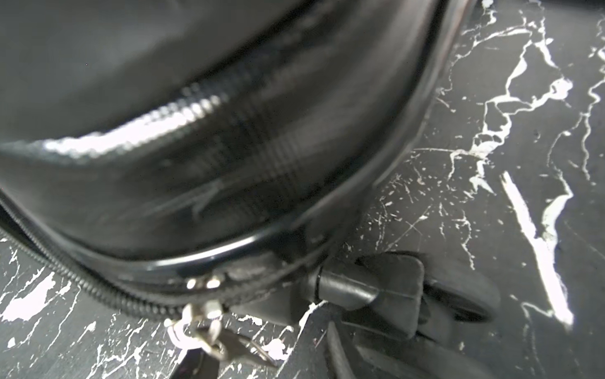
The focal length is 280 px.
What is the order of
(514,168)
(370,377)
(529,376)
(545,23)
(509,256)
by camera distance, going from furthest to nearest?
(545,23), (514,168), (509,256), (529,376), (370,377)

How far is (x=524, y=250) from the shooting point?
165 millimetres

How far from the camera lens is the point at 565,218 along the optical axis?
17.0 cm

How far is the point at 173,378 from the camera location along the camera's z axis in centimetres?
6.4

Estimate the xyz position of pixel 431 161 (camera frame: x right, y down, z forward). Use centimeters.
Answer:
(8.6, -1.8, 19.8)

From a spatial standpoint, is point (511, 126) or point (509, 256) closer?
point (509, 256)

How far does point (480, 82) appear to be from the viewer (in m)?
0.226

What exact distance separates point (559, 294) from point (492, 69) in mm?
157

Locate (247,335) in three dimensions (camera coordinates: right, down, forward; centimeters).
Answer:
(-3.3, 7.8, 16.0)

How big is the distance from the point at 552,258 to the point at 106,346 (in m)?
0.262

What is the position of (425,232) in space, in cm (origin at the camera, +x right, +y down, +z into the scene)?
(7.2, 2.3, 17.6)

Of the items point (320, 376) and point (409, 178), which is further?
point (409, 178)

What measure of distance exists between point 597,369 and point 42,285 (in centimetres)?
33.3

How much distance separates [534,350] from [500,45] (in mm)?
210

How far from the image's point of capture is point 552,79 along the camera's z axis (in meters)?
0.218

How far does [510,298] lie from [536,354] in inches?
0.90

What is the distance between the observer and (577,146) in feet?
0.624

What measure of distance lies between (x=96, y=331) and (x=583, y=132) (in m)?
0.336

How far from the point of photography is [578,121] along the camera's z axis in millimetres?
199

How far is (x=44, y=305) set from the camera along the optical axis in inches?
7.38

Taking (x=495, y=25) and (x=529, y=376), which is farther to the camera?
(x=495, y=25)

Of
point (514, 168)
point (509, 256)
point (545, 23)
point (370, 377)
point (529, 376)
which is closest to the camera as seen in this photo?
point (370, 377)

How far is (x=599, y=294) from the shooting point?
5.96 inches
